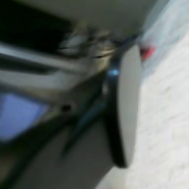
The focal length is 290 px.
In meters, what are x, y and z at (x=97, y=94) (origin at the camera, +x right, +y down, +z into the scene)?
(0.001, 0.000, 0.095)

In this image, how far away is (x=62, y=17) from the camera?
853 mm

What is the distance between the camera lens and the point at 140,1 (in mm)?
759

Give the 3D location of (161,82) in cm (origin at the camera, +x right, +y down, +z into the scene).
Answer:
(13.9, -2.5, 58.6)

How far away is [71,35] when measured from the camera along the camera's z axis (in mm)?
1351

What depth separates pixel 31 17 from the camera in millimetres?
1288

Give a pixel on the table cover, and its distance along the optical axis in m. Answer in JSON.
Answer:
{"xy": [172, 188], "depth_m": 0.426}

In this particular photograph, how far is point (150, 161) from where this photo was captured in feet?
1.711

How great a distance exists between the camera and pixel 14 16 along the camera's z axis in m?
1.284

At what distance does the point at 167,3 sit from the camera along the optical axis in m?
0.687

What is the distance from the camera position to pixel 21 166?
6.9cm

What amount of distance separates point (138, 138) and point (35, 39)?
884mm
